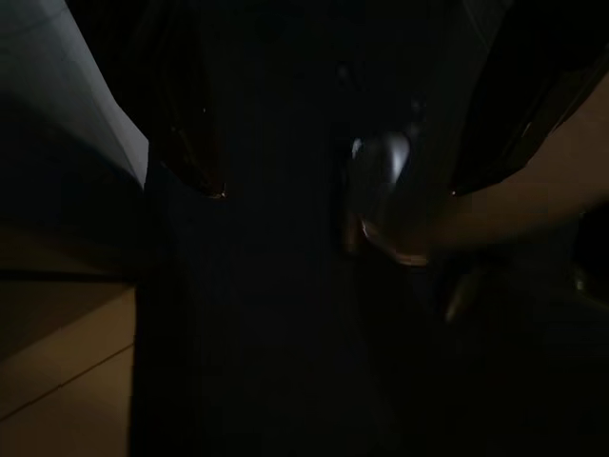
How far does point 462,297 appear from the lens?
65.8cm

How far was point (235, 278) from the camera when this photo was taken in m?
0.64

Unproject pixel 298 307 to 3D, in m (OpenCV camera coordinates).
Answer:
(-0.014, 0.119, 0.637)

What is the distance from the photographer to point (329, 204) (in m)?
0.64

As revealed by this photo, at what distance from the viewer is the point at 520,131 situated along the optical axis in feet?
0.26

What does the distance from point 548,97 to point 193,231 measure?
0.62 metres

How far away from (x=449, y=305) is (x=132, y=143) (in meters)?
0.62

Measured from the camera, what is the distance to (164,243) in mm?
641

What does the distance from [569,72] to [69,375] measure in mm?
768

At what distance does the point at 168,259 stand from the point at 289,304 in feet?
0.71

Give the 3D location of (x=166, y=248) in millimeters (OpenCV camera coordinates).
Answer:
(-238, 22, 640)

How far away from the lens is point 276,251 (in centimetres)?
64.5

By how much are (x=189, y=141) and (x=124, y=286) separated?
62.6 cm

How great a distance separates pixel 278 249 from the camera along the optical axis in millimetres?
645

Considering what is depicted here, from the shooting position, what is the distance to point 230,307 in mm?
634

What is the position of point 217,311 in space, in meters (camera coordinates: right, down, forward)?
(-0.149, 0.126, 0.633)

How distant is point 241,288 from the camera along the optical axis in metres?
0.64
